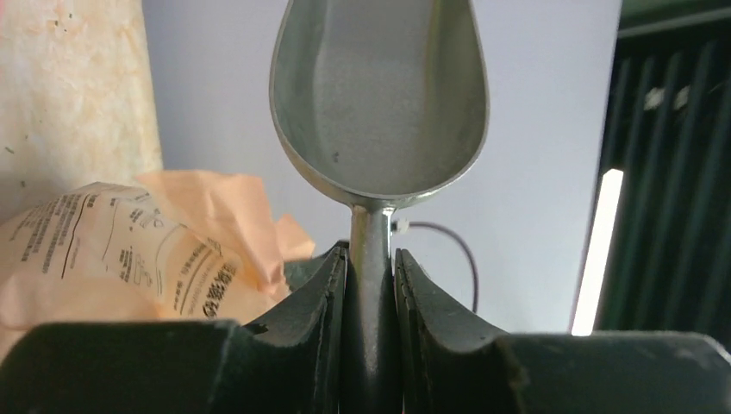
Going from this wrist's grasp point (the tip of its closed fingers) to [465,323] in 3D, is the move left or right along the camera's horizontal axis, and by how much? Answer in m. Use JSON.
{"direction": "right", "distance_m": 0.020}

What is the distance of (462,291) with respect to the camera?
2.843 feet

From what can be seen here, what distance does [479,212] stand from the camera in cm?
81.7

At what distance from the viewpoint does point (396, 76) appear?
168 millimetres

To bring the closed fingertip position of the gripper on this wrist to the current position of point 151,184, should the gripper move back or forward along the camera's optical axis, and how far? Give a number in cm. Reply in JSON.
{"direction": "forward", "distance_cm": 9.5}

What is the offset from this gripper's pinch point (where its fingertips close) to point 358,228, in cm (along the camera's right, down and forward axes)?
(-0.5, -1.2, -1.8)

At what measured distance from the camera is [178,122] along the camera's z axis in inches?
28.50

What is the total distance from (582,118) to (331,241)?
604 millimetres

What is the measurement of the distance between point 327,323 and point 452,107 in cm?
11.1

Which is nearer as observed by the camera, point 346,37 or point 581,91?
point 346,37

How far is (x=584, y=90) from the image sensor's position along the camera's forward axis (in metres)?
0.770

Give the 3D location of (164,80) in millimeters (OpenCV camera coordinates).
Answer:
(-392, -239, 698)

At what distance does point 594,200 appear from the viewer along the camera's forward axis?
84.4 cm

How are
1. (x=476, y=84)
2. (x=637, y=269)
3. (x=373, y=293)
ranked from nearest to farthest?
(x=373, y=293), (x=476, y=84), (x=637, y=269)

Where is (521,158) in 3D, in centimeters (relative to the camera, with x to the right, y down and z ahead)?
(32.0, -10.4, 79.4)

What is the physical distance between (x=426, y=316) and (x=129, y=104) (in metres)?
0.614

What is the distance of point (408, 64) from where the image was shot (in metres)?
0.169

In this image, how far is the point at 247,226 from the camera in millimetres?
265

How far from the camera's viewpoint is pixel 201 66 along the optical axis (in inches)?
27.72

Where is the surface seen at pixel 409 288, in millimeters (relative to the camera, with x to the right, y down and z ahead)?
(10, 22, 102)

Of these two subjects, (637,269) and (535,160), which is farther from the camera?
(637,269)

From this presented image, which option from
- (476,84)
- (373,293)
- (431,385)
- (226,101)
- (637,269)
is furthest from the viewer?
(637,269)

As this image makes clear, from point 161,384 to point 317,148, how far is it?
0.124 m

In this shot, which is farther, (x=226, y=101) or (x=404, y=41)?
(x=226, y=101)

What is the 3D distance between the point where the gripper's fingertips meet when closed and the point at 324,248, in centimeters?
71.1

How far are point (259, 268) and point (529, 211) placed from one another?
711mm

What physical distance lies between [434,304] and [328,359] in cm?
2.9
